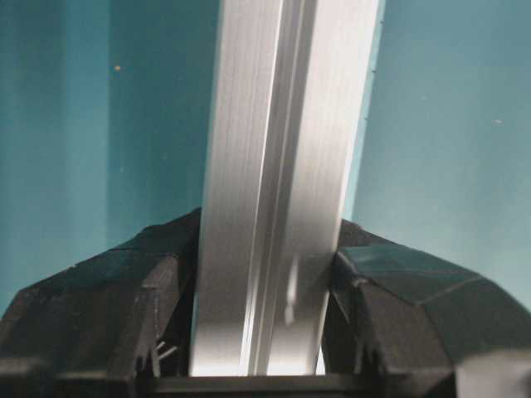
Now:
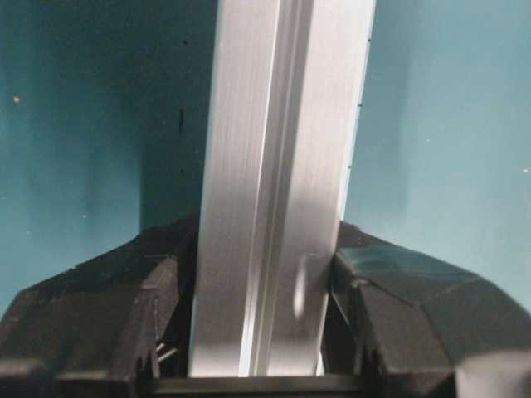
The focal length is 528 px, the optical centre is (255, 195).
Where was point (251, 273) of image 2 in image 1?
moved
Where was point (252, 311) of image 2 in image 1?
moved
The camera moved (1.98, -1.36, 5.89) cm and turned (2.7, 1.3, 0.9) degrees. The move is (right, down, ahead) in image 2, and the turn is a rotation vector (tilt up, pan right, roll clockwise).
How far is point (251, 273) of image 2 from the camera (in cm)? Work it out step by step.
Same point in image 1: it moved, so can't triangulate
Estimated depth ≈ 11.4 cm
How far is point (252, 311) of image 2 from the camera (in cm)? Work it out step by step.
Same point in image 1: it moved, so can't triangulate
Estimated depth ≈ 11.8 cm
